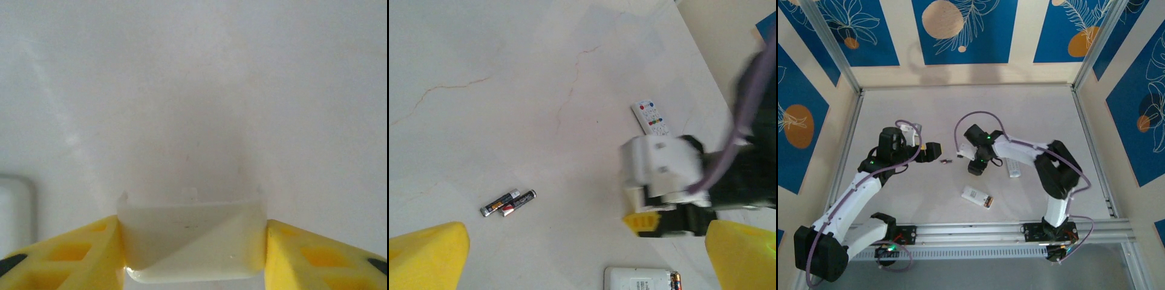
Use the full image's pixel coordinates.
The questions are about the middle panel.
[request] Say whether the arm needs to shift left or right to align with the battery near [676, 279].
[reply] Right.
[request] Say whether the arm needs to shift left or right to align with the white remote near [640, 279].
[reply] Right.
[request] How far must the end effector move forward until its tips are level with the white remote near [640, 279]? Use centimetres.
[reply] 12.4cm.
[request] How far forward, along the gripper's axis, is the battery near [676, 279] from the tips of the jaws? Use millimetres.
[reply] 144mm.
